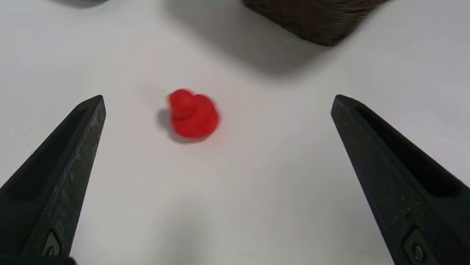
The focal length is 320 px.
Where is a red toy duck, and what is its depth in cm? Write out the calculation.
Location: (193, 114)
Edge pixels: (169, 117), (218, 111)
Size in pixels = sqrt((218 - 169)^2 + (117 - 111)^2) = 49 px
Actual size ≈ 4.6 cm
Distance = focal length * actual size / size in pixels = 320 * 4.6 / 49 = 30.0 cm
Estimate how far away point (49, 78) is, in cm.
39.0
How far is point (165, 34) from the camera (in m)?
0.388
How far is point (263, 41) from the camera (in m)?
0.357
